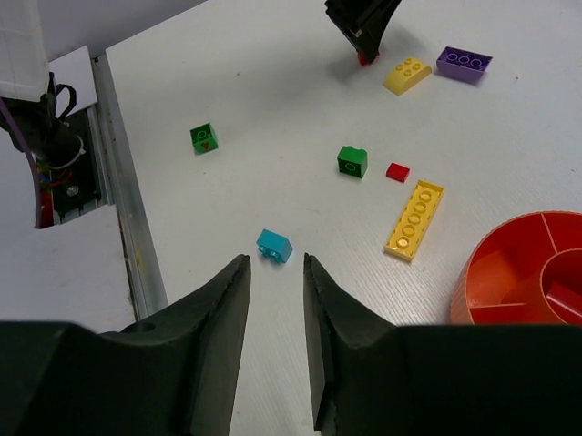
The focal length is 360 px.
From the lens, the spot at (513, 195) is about 39.7 centimeters away.
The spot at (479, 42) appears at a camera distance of 51.6 centimeters.
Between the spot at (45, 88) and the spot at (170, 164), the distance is 17.4 centimeters.
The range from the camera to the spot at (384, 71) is 52.7 centimeters.
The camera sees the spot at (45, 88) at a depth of 43.9 centimeters.
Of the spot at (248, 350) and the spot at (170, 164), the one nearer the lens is the spot at (248, 350).
